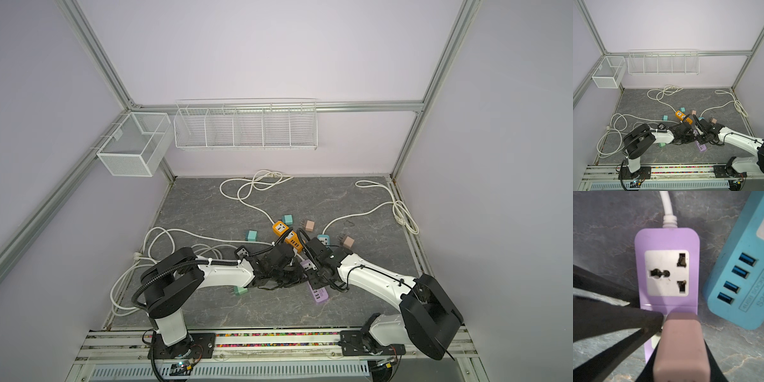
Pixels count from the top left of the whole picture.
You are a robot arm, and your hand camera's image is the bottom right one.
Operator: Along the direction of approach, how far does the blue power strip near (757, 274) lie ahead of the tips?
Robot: Approx. 1.1 centimeters.
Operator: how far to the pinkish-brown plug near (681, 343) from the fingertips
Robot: Around 4.0 centimeters to the pinkish-brown plug near (681, 343).
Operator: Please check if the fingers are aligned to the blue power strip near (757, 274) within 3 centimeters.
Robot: no
